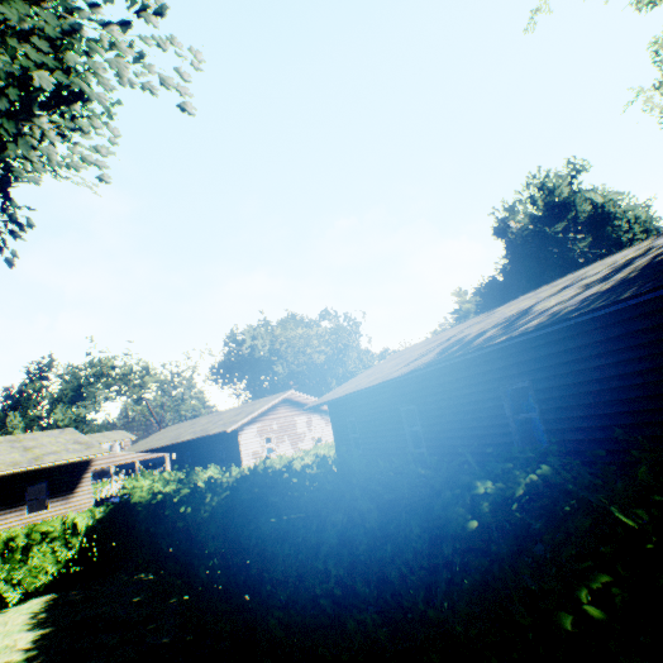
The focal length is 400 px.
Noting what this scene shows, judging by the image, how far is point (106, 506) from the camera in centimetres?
1562

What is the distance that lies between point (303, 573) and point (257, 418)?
1080 inches

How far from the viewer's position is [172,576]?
338 inches

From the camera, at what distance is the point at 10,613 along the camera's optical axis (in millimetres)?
12783

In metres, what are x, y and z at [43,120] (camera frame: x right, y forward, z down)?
(-7.68, 11.19, -5.64)

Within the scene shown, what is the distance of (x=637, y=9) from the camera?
1651 cm

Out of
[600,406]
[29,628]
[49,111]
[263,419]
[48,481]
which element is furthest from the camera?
[263,419]

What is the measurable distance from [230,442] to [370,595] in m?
28.5

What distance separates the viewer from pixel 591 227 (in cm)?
5905

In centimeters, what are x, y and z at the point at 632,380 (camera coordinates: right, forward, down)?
(557, 722, 91)

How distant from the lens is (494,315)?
550 inches

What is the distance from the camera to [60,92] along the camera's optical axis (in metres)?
11.7

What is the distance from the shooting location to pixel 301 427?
1330 inches

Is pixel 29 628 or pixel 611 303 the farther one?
pixel 29 628

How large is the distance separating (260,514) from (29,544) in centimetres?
1332

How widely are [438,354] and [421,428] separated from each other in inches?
123

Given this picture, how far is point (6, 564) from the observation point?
13.4 metres

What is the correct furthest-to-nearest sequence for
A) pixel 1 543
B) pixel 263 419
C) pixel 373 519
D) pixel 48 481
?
1. pixel 263 419
2. pixel 48 481
3. pixel 1 543
4. pixel 373 519

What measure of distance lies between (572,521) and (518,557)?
0.42 metres

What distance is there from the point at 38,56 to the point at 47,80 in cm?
100

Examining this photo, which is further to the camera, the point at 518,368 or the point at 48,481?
the point at 48,481

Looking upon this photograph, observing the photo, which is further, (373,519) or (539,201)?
(539,201)

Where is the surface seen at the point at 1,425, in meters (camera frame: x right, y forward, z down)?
(-62.57, 80.94, 18.01)
